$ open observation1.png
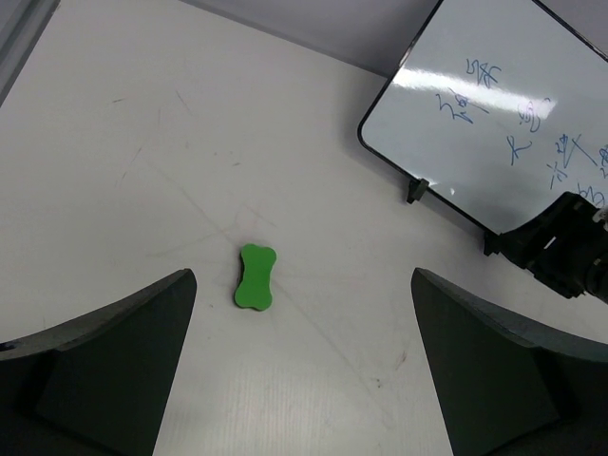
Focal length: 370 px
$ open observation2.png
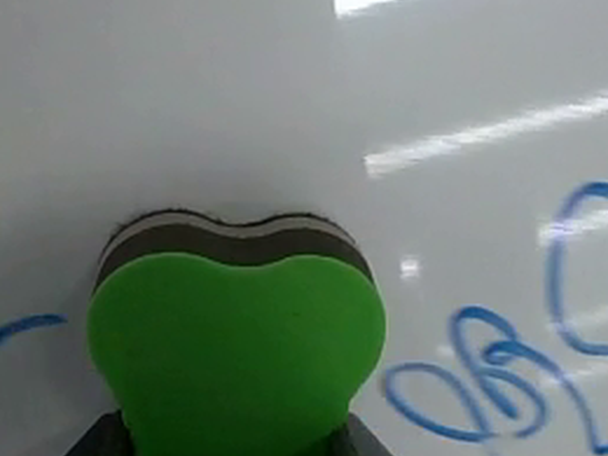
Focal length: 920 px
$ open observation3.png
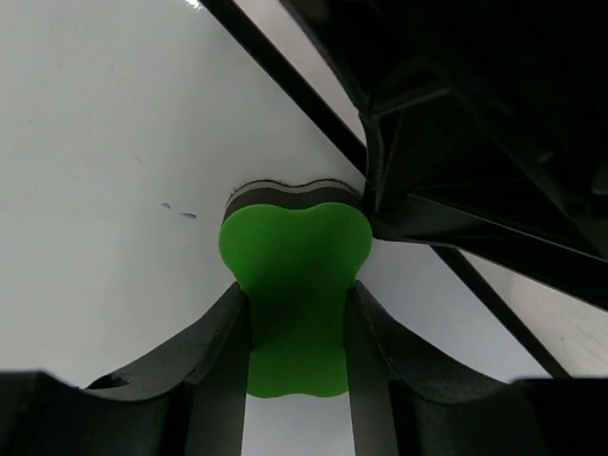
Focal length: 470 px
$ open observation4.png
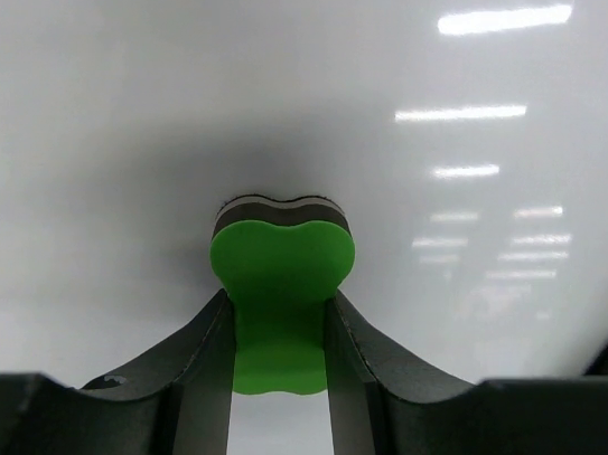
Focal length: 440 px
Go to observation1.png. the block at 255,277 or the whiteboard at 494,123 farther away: whiteboard
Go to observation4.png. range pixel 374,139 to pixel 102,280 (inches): 4
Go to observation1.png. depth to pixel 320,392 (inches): 16
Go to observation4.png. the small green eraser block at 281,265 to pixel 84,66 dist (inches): 3
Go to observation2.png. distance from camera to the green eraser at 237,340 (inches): 5
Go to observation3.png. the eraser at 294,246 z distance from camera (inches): 5
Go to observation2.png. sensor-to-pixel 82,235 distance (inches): 5
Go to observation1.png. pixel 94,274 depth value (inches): 14
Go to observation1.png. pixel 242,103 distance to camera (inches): 20
